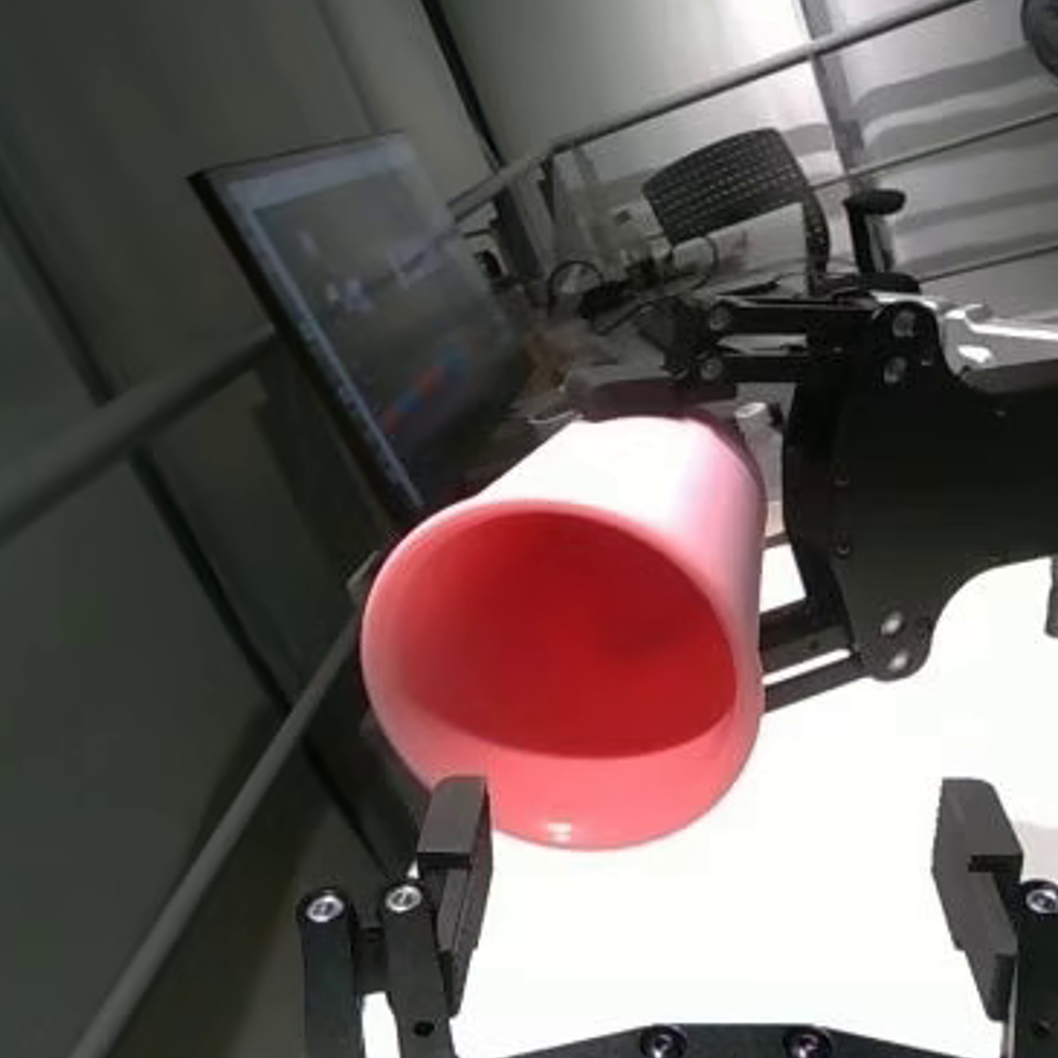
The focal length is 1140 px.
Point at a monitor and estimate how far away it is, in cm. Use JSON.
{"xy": [346, 242], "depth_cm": 116.9}
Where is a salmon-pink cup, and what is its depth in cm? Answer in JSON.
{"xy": [563, 621], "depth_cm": 24.1}
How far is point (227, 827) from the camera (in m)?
1.015
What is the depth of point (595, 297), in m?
2.281
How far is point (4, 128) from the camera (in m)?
1.285
